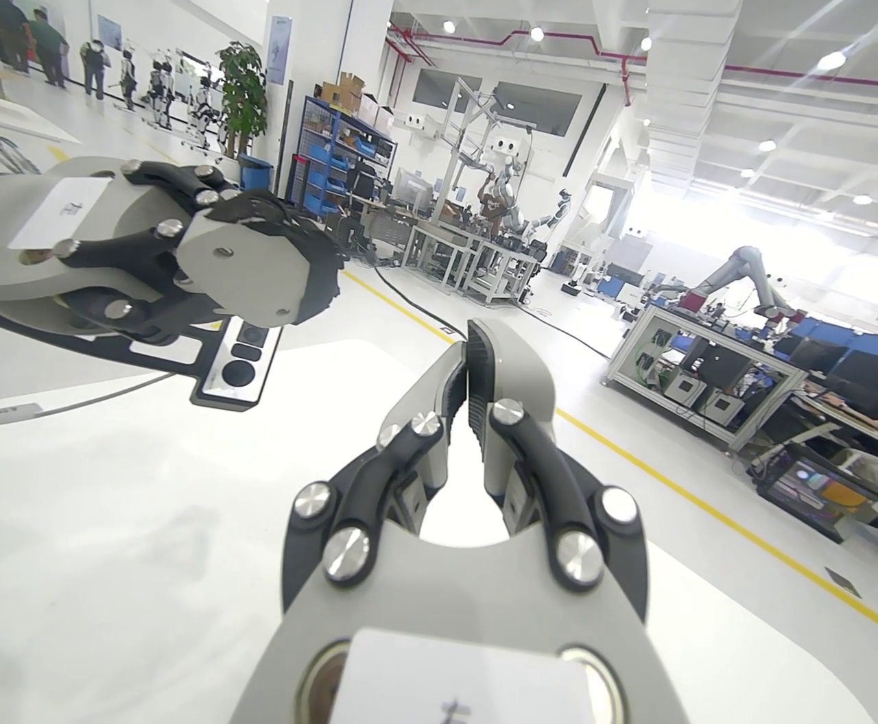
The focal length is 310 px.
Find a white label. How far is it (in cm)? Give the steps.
Position in the image: (398, 677)
Endpoints: (342, 676), (586, 676)
Apparent size = 586 - 342 = 244 px
True size ≈ 3.5 cm
Distance from the camera = focal length · true size / apparent size = 310 · 3.5 / 244 = 4.4 cm
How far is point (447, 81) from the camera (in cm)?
627.7
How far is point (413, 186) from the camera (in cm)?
432.1
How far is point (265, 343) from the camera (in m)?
0.220
